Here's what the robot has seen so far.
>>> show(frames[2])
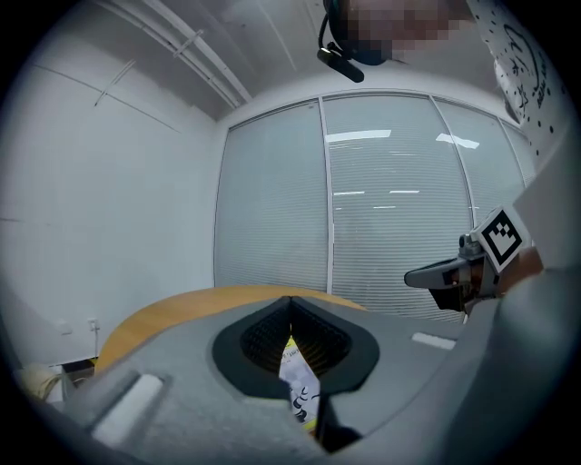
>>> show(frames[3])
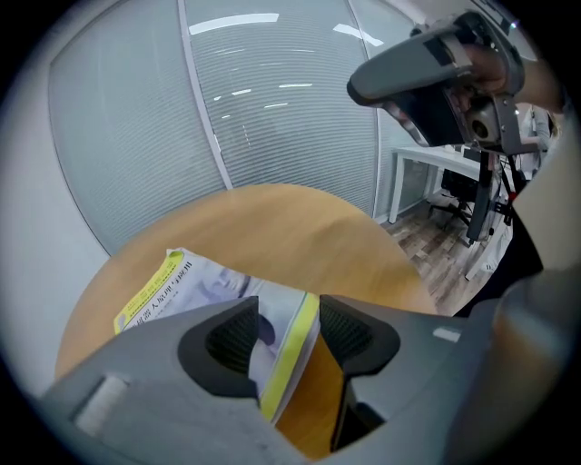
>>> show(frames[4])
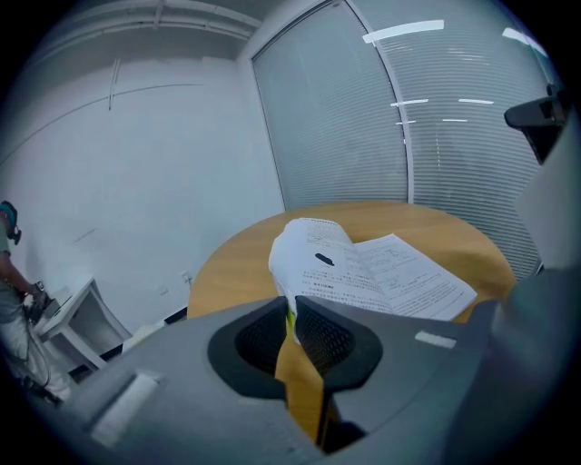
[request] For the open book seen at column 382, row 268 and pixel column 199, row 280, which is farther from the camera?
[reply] pixel column 199, row 280
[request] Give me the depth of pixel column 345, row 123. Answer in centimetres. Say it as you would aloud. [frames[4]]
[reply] seventy-five centimetres
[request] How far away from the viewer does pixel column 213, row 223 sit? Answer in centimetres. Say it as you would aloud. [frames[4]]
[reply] one hundred seventeen centimetres
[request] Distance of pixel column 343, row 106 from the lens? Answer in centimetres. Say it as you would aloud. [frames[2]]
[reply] ninety-seven centimetres
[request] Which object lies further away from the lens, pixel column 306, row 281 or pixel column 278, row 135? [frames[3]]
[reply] pixel column 278, row 135
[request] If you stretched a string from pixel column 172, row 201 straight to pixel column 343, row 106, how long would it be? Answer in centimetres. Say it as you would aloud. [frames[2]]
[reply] one hundred eighty-five centimetres
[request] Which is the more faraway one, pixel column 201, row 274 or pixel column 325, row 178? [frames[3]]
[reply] pixel column 325, row 178
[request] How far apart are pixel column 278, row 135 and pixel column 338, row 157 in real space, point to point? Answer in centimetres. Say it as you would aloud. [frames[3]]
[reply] forty-two centimetres
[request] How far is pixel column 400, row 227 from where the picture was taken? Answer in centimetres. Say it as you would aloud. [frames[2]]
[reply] seventy-six centimetres
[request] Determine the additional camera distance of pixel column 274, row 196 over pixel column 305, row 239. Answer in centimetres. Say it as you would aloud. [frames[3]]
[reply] seventeen centimetres
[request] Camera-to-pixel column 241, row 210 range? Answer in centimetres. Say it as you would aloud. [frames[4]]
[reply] one hundred thirty-two centimetres
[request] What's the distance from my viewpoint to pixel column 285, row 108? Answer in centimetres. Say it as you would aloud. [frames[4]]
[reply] ninety-seven centimetres
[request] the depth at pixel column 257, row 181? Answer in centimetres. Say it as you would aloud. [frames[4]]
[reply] one hundred forty centimetres
